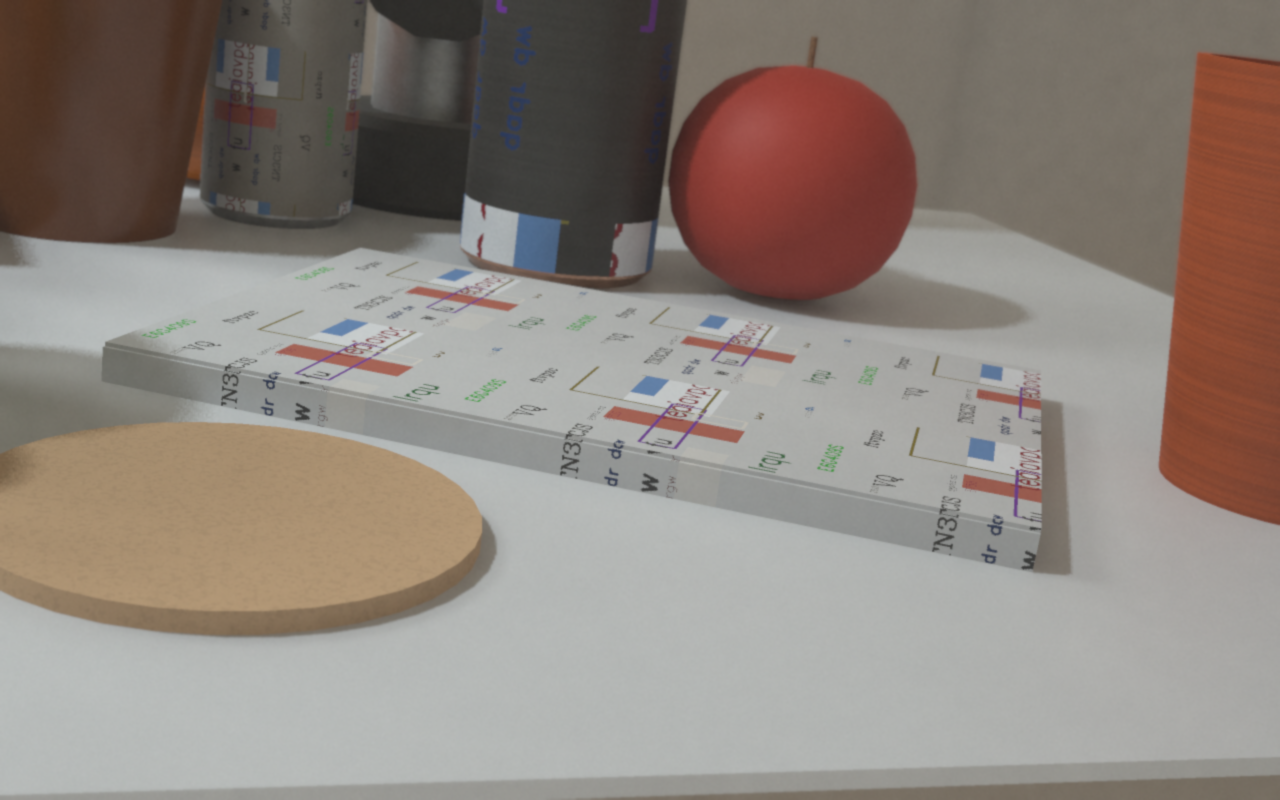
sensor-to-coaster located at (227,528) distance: 0.273 metres.
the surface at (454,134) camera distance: 0.590 metres.
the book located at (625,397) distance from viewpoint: 0.365 metres.
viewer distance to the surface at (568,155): 0.497 metres.
